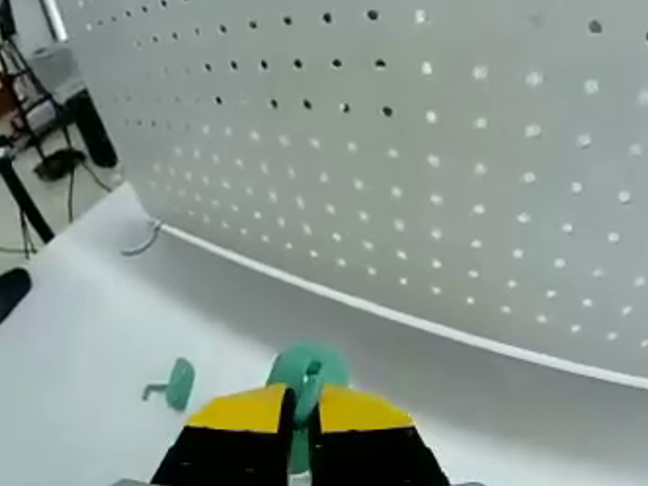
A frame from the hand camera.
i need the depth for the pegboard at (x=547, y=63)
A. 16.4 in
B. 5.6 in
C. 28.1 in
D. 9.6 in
B. 5.6 in
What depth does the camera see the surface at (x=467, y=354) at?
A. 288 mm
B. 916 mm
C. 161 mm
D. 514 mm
A. 288 mm
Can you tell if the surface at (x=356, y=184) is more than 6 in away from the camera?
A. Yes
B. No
A. Yes
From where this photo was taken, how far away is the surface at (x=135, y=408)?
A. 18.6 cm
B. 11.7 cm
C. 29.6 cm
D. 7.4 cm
C. 29.6 cm
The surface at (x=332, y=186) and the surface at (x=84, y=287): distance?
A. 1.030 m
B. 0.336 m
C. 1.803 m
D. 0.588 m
B. 0.336 m
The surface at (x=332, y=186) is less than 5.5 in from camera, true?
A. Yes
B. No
B. No
